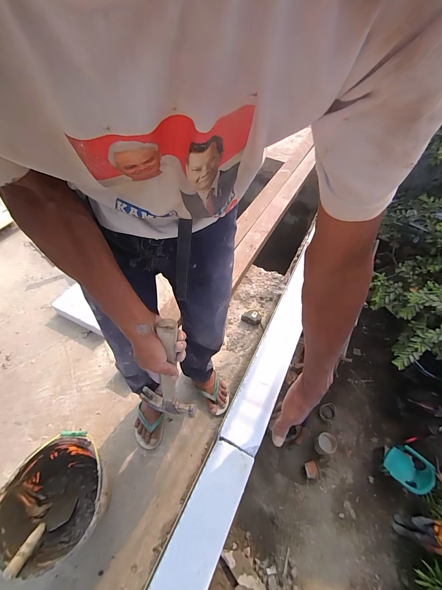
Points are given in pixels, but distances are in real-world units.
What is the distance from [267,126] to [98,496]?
0.962 metres

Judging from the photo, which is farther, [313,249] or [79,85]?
[313,249]

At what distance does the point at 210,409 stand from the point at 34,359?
0.836 metres

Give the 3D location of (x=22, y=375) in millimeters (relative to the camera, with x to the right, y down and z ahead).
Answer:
(-871, 351, 1160)

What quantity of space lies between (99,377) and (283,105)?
4.076 ft

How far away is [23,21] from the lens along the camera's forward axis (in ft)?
0.472

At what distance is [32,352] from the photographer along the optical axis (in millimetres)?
1235

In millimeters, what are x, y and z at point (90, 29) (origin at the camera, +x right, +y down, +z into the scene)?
(-73, -147, 147)

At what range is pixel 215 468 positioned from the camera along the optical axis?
454 millimetres

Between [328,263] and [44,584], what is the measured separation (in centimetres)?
120.5

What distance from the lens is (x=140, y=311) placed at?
447 mm

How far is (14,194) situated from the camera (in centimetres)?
30.7

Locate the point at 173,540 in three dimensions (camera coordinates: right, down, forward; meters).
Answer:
(-0.070, 0.361, 0.389)

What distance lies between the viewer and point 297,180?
6.560 ft

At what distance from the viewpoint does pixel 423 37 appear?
0.486ft

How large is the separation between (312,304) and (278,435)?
0.882 ft

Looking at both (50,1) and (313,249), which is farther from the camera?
(313,249)

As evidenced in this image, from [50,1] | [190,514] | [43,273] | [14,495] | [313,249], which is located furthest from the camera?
[43,273]

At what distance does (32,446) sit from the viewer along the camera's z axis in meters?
1.052

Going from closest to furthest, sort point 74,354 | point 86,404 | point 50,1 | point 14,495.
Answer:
point 50,1 < point 14,495 < point 86,404 < point 74,354

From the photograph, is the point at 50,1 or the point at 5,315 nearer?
the point at 50,1

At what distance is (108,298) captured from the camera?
16.02 inches

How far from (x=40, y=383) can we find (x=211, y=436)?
0.760 m
